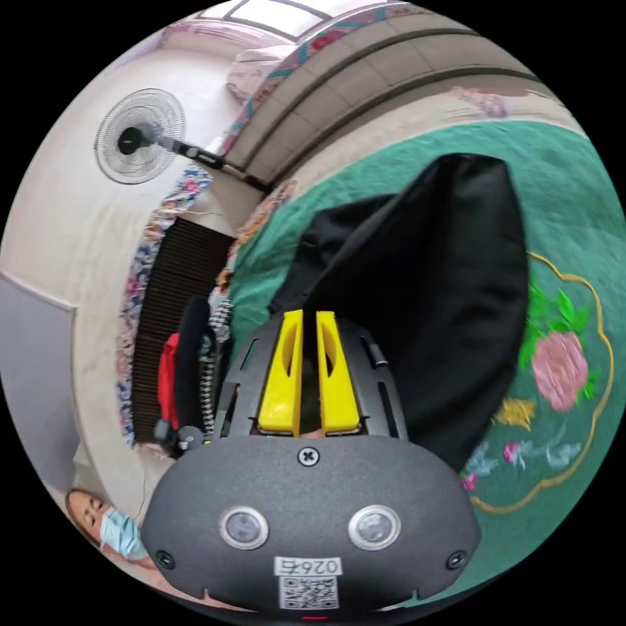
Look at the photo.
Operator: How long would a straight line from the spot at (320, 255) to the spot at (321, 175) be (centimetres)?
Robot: I'd say 41.5 cm.
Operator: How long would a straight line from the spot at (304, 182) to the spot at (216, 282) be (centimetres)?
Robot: I'd say 106.8 cm.
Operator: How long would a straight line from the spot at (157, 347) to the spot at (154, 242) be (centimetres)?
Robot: I'd say 78.8 cm.
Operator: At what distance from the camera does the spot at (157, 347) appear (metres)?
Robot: Close to 1.085 m.
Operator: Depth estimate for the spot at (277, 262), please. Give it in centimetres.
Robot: The depth is 65.8 cm.
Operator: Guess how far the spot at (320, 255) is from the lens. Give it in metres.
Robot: The spot at (320, 255) sits about 0.462 m away.
